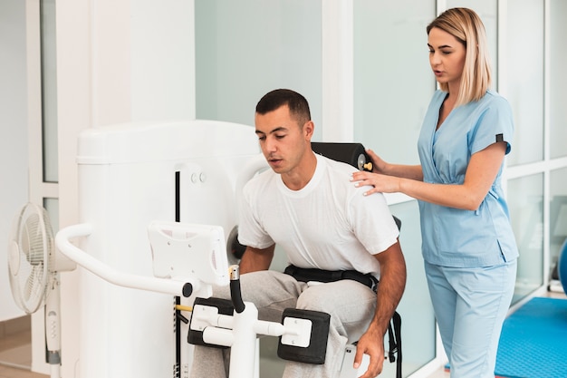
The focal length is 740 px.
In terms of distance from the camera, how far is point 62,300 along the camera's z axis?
2.70 m

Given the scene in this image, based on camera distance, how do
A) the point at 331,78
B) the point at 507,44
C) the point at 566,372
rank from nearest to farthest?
the point at 331,78
the point at 566,372
the point at 507,44

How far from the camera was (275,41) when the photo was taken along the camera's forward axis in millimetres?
2746

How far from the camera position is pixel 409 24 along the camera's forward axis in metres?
2.98

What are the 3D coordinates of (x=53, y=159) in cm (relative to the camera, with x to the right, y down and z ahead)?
(-102, -13, 330)

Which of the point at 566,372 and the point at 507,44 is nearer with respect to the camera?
the point at 566,372

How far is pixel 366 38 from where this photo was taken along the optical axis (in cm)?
271

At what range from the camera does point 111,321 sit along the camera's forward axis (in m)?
1.98

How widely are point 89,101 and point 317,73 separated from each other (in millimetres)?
808

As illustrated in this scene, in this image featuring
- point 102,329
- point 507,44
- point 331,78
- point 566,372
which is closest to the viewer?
point 102,329

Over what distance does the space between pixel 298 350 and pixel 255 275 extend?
1.29 ft

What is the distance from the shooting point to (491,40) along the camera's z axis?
12.5 feet

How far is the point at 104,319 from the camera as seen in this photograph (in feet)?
6.49

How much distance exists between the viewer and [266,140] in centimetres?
200

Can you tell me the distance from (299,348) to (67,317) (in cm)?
125

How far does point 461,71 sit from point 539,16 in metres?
2.92

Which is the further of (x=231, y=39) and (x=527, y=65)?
(x=527, y=65)

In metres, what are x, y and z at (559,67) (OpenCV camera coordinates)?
(1.88, -0.83, 5.04)

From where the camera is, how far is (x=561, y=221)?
203 inches

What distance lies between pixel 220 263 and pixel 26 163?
298 centimetres

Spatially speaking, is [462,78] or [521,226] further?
[521,226]

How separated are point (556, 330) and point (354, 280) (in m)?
2.28

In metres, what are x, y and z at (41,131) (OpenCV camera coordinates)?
(-1.08, -0.25, 3.29)
